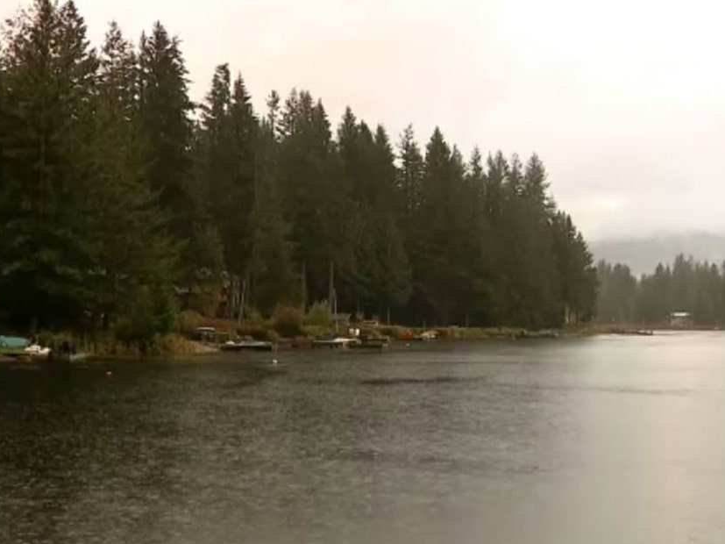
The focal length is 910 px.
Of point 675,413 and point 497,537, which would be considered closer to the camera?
point 497,537

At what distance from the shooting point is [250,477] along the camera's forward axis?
17370 mm

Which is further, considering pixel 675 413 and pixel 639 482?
pixel 675 413

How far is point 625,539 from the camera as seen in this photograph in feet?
44.5

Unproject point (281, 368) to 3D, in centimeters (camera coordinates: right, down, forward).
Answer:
(-438, 521, 4934)

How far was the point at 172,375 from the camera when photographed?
135 ft

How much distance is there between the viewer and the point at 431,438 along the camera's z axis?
23.4 metres

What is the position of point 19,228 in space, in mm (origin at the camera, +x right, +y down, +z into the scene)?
(-20199, -2559, 52986)

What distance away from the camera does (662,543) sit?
523 inches

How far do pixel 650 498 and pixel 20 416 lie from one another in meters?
17.3

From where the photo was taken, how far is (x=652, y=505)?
16.0 meters

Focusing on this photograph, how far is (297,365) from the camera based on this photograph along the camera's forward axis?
171 ft

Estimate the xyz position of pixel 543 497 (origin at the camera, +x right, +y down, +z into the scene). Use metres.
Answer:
(3.20, 4.00, 16.31)

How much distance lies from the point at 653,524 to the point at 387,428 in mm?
11374

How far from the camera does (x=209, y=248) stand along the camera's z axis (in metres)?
71.9

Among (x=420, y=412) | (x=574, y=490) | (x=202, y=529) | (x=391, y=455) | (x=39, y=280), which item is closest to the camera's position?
(x=202, y=529)

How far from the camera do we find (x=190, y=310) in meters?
77.4

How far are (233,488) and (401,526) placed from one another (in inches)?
154

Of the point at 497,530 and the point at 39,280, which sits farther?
the point at 39,280

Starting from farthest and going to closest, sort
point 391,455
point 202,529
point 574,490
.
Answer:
point 391,455 > point 574,490 > point 202,529

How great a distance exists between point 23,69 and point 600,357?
47.2 m

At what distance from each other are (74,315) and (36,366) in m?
10.5

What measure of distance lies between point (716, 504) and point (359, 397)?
61.1 ft
